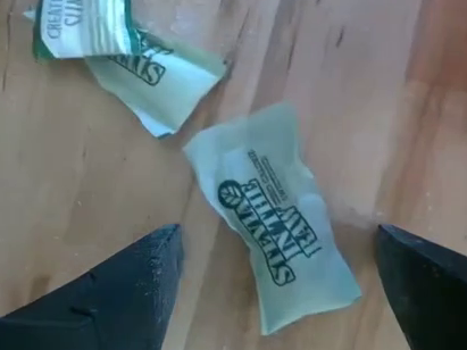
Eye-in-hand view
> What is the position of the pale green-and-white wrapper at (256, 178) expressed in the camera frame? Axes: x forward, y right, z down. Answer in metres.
(0.108, 0.002, 0.001)
